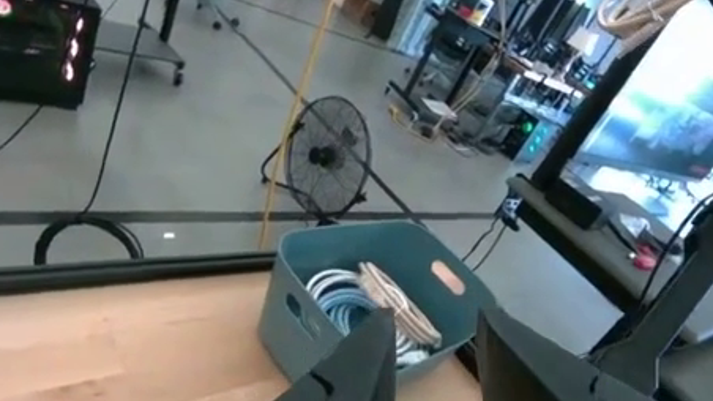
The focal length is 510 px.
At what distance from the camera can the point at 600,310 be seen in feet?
10.347

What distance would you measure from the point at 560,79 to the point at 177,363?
16.517ft

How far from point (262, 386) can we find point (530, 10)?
4.900 m

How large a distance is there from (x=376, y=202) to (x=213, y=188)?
104.7 centimetres

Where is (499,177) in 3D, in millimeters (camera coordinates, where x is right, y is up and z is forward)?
(1290, 203, 4547)

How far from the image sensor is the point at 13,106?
2.277 m

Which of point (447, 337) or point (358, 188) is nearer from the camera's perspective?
point (447, 337)

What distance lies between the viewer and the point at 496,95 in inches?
190.95

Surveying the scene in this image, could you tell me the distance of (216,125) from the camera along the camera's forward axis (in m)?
3.006

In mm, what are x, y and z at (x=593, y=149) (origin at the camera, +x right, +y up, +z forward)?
(456, 98, 958)

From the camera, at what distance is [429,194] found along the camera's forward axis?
11.589 ft

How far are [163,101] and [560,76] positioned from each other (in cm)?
366.3

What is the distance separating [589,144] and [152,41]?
9.592 ft

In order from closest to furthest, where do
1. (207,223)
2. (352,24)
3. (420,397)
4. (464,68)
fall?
(420,397) → (207,223) → (464,68) → (352,24)

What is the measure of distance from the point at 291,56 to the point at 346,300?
4330mm

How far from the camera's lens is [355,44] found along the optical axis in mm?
5684

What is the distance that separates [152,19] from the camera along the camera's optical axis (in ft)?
11.522

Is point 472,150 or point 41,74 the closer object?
point 41,74

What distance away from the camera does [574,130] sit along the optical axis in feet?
3.109

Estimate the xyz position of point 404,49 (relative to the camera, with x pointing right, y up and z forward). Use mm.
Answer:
(533, 1620, 5615)

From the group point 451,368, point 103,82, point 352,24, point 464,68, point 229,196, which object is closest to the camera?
point 451,368

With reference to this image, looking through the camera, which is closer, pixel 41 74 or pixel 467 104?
pixel 41 74

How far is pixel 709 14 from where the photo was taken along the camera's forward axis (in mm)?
846
